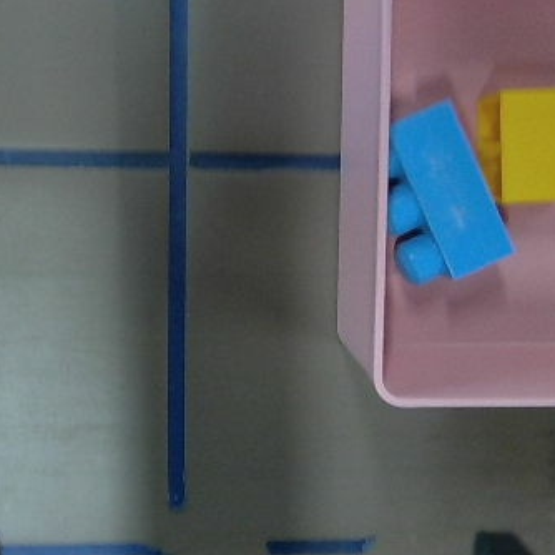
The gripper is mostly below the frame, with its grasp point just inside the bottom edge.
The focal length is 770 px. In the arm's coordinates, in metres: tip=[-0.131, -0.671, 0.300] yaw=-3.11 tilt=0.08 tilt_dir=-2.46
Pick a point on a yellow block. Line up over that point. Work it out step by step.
Yellow block: pixel (530, 130)
Where the gripper would land: (173, 333)
Offset right in the picture ≈ 0.197 m
Offset up in the picture ≈ 0.112 m
Picture right, in the arm's axes = (cos(yaw), sin(yaw)) = (cos(-3.11), sin(-3.11)) = (-1.000, -0.032)
Picture up, in the arm's axes = (-sin(yaw), cos(yaw)) = (0.032, -1.000)
Move = offset right × picture right + offset up × picture up = 0.197 × (-1.000, -0.032) + 0.112 × (0.032, -1.000) = (-0.193, -0.118) m
Target = tip + move = (-0.131, -0.671) + (-0.193, -0.118) = (-0.324, -0.789) m
Length of the move = √((-0.193)² + (-0.118)²) = 0.226 m
Lined up to begin with (within 0.02 m)? 0.226 ≥ 0.02, so no
